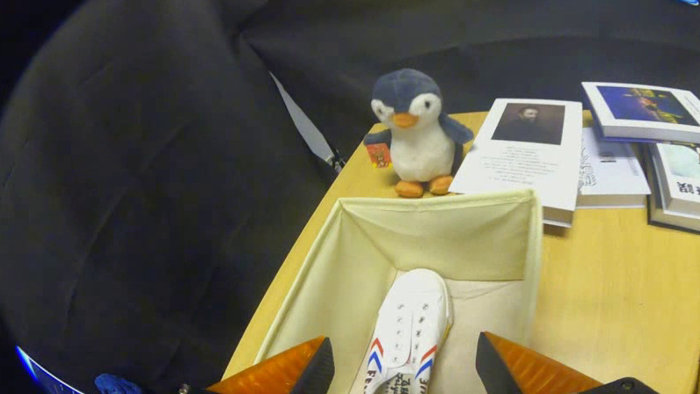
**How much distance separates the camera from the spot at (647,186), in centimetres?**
23.0cm

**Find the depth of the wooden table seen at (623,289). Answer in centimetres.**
19.9cm

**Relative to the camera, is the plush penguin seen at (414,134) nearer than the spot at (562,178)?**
no

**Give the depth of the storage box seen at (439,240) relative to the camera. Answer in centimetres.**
27.1cm

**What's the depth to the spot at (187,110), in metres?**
0.684m

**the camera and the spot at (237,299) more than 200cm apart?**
no

